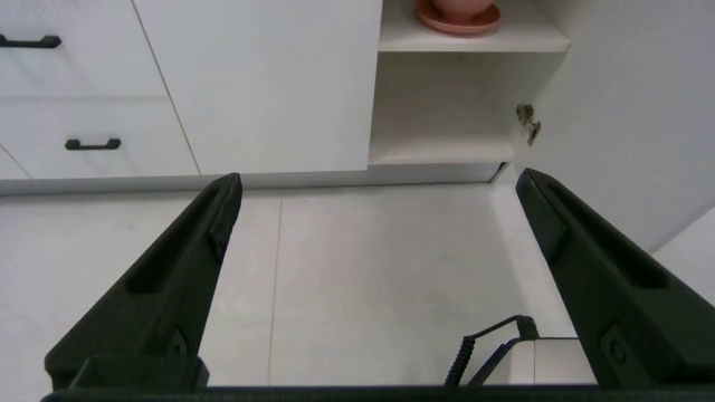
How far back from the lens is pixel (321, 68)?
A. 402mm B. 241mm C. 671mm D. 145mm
C
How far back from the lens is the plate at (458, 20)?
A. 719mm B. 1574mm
A
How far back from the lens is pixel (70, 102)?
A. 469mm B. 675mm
B
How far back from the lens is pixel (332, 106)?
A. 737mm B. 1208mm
A
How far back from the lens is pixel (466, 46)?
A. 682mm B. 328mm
A
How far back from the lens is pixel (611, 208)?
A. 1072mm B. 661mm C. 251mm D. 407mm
B
